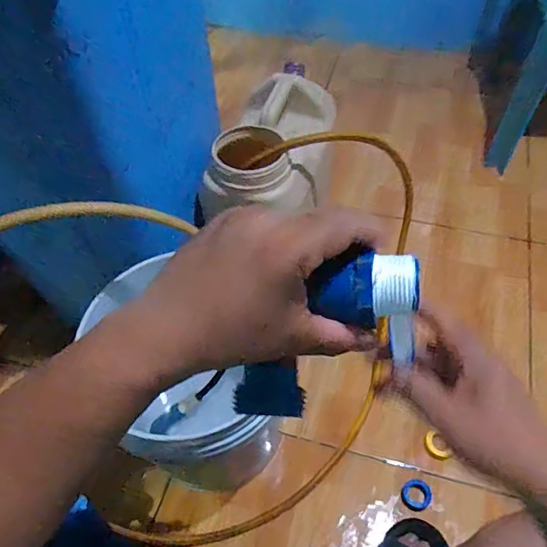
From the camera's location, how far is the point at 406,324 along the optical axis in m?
0.35

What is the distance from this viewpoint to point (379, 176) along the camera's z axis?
1216 mm

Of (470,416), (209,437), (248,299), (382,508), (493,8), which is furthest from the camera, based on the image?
(493,8)

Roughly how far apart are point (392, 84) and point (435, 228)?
534 millimetres

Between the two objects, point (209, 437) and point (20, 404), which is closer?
point (20, 404)

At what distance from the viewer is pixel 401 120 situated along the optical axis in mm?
1375

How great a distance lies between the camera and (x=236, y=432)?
58.8 centimetres

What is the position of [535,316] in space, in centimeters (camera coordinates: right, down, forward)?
(53.0, 8.9, 98.7)

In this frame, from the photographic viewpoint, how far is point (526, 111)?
44.98 inches

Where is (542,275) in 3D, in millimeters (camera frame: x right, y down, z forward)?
(570, 7, 1039)

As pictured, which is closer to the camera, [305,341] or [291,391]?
[305,341]

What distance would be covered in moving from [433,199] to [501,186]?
17.7cm

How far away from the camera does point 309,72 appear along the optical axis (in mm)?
1639

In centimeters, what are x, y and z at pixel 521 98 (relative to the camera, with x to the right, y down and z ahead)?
(56.6, -39.5, 114.0)

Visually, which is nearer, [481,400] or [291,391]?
[481,400]

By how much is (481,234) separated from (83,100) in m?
0.87

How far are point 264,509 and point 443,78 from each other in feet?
4.18

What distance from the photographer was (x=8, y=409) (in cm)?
24.0

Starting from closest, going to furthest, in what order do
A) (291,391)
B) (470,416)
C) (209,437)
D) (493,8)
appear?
(470,416), (291,391), (209,437), (493,8)

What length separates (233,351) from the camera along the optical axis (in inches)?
9.61

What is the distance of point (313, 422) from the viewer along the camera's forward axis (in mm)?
867

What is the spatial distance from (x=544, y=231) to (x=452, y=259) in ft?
0.75
